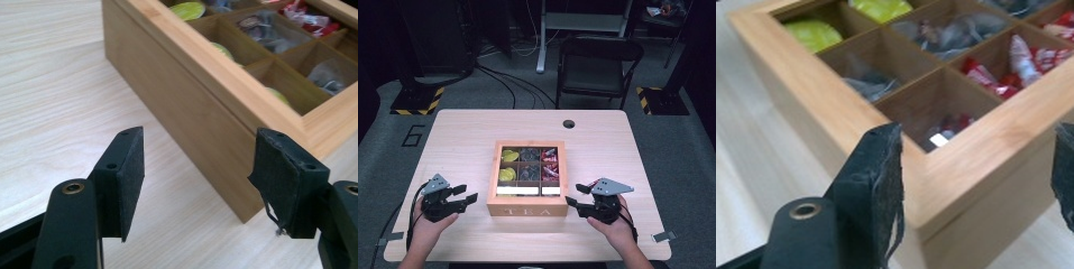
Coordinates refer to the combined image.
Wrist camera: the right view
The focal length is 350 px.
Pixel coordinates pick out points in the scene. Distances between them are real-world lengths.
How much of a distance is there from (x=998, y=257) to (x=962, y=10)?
0.595 feet

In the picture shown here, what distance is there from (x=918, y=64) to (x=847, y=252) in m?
0.17

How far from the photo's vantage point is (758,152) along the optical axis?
286 millimetres

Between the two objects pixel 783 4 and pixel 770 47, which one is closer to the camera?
pixel 770 47

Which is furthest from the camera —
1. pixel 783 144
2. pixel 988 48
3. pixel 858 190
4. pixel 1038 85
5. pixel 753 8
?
pixel 783 144

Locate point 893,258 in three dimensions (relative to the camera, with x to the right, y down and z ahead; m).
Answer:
(0.000, 0.071, 0.203)

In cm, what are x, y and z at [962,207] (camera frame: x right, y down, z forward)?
(2.6, 2.8, 13.0)

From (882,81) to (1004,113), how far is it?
0.395 feet

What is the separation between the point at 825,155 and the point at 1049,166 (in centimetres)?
12.6

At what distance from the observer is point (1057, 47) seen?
204mm

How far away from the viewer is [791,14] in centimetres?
27.2

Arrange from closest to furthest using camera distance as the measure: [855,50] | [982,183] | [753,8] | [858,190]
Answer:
[858,190], [982,183], [855,50], [753,8]

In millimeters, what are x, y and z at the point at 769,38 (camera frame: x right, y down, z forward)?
(-77, -60, 229)

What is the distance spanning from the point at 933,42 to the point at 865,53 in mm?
49

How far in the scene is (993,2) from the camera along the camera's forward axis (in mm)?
262

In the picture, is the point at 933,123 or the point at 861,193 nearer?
the point at 861,193

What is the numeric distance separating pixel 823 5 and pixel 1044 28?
6.76 inches

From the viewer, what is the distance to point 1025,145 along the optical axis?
135mm

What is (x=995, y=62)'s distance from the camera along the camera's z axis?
226 millimetres

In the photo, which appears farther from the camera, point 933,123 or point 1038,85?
point 933,123

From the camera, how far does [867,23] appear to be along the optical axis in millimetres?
259

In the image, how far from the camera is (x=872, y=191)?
71mm

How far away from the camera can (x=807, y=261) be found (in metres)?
0.06
